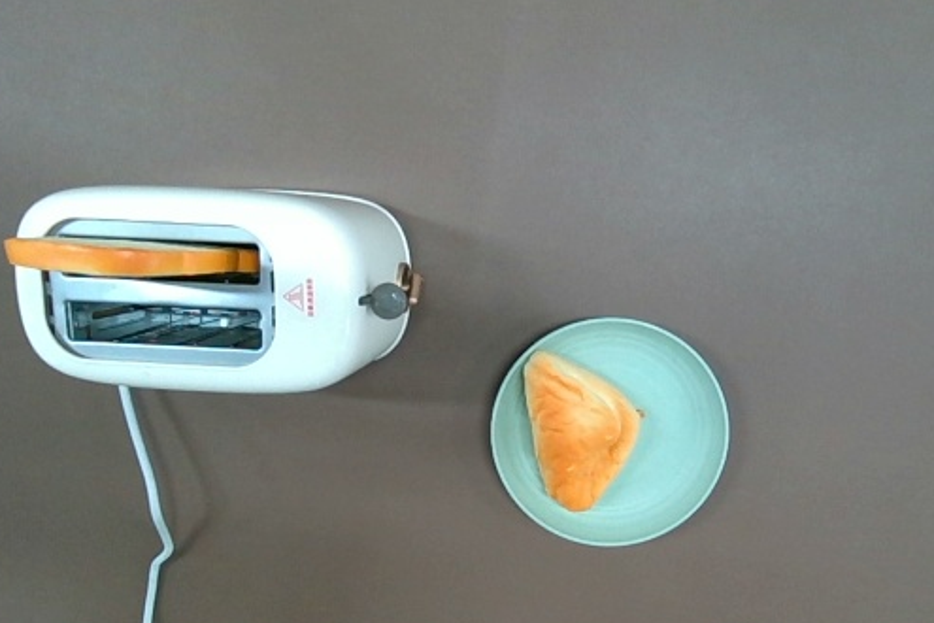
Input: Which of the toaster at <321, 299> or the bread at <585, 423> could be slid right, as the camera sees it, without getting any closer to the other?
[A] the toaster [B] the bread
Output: [B]
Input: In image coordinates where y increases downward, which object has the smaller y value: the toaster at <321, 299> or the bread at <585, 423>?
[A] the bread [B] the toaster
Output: [B]
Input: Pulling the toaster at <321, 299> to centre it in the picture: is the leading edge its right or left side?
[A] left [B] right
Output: [B]
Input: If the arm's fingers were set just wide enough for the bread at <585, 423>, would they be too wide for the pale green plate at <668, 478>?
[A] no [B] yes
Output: [A]
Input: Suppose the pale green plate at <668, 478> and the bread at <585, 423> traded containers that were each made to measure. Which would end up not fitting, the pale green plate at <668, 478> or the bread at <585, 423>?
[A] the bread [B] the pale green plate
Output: [B]
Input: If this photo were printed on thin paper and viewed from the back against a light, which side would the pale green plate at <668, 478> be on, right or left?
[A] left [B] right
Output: [A]
